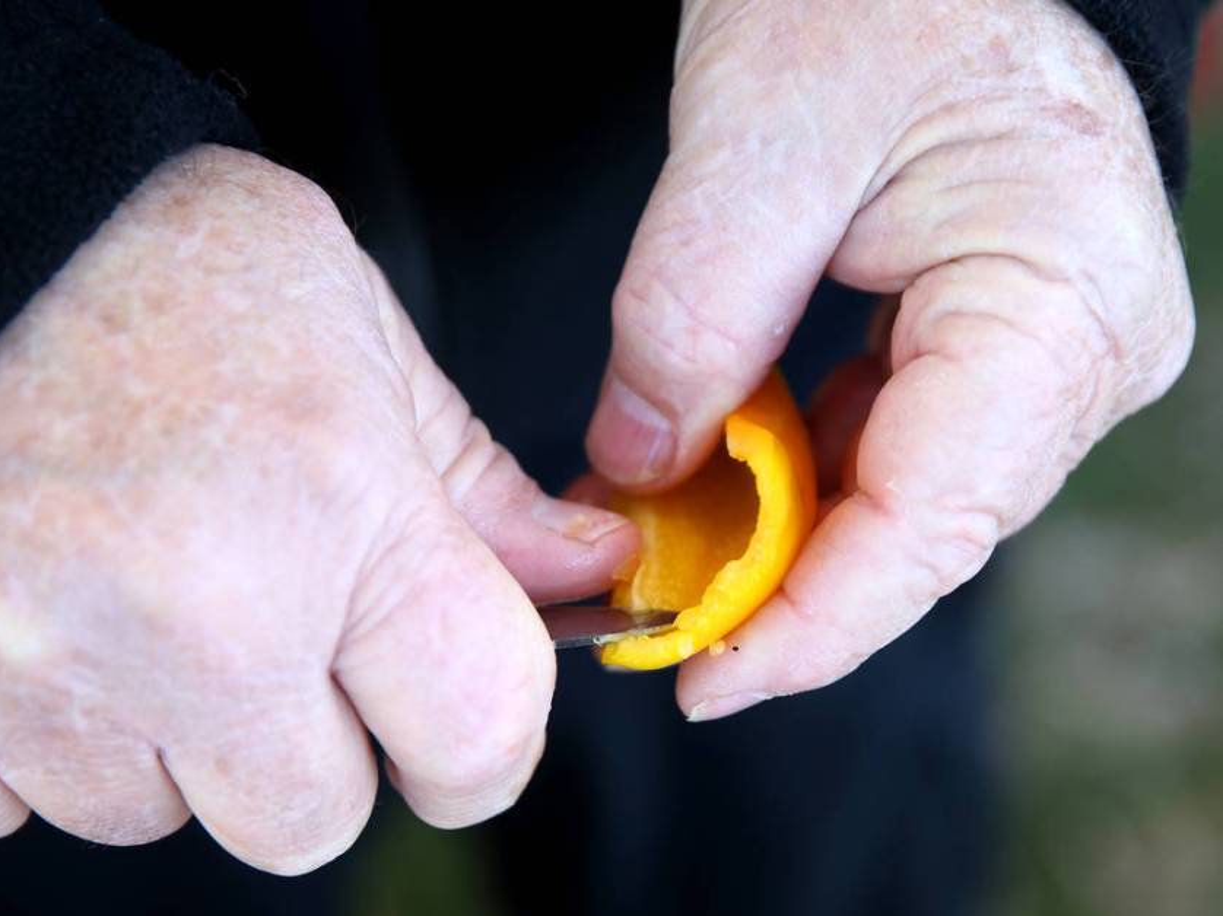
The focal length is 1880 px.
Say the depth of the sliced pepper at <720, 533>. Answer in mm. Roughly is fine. 269 millimetres
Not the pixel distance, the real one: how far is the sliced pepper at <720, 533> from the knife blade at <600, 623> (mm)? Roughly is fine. 32 millimetres
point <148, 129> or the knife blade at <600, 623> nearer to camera point <148, 129>
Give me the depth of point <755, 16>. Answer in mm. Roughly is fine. 238 millimetres
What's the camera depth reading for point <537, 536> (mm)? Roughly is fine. 247 millimetres
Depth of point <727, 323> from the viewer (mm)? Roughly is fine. 241 millimetres
